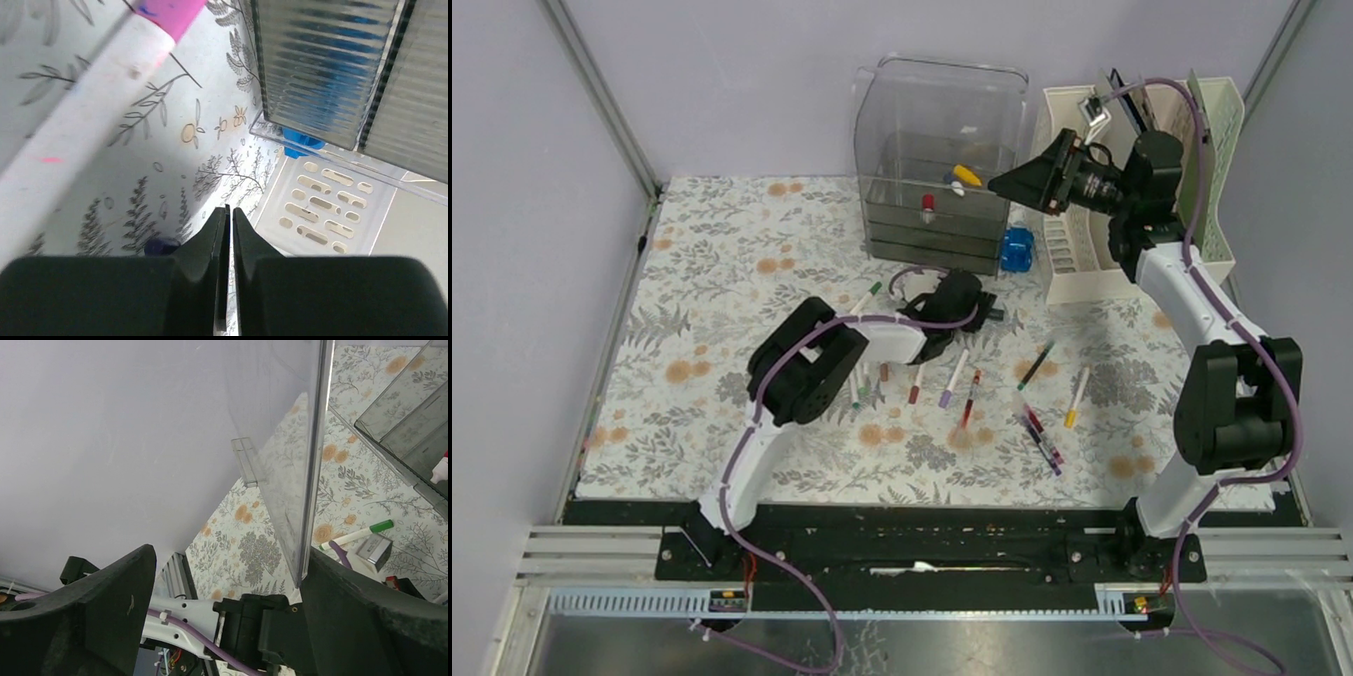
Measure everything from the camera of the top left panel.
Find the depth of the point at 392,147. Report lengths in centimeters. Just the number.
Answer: 12.1
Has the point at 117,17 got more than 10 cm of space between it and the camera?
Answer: no
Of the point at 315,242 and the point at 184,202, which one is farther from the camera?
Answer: point at 315,242
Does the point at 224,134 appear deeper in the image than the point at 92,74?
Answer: yes
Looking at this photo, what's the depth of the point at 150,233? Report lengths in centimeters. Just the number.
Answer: 12.5
